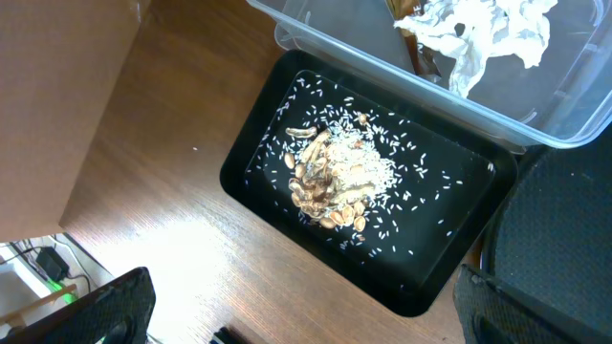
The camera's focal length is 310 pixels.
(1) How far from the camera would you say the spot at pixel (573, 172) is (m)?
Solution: 0.291 meters
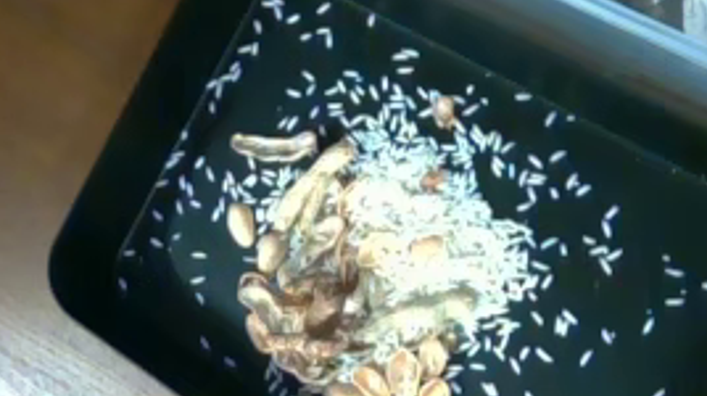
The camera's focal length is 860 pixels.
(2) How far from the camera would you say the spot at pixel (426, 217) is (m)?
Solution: 0.361 meters
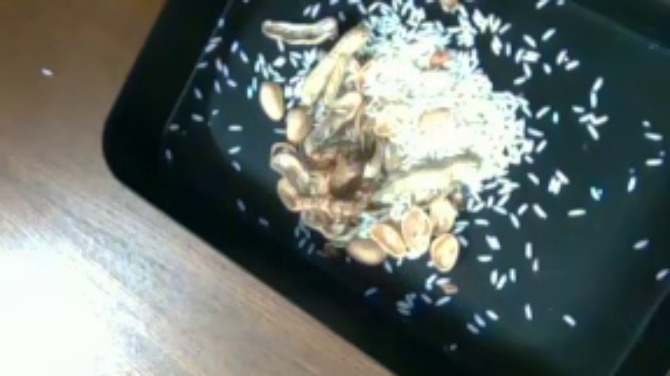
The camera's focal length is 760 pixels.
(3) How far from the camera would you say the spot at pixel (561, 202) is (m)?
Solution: 0.345 meters
